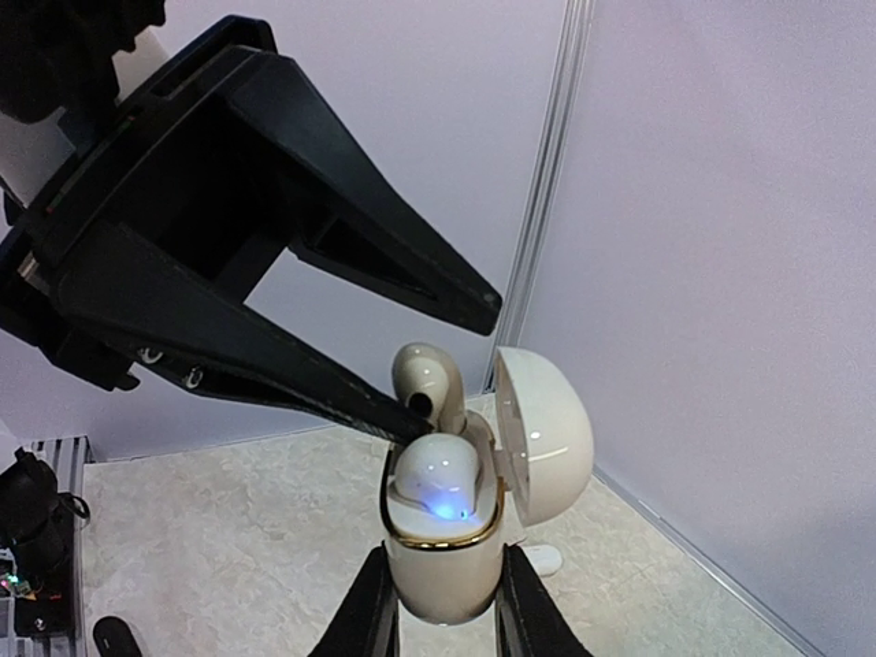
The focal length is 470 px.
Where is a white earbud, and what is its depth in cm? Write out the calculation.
Location: (435, 468)
Edges: (395, 471), (476, 479)
Size in pixels = sqrt((476 - 395)**2 + (479 - 471)**2) = 81 px
True size ~ 1.4 cm
Depth = focal length * true size / size in pixels = 470 * 1.4 / 81 = 8.1 cm
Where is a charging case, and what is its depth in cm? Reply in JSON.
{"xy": [445, 561], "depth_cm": 6.9}
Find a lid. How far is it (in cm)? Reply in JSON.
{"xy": [545, 431], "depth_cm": 7.9}
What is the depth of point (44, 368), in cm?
46.2
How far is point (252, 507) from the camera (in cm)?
50.9
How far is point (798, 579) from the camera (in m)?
0.421
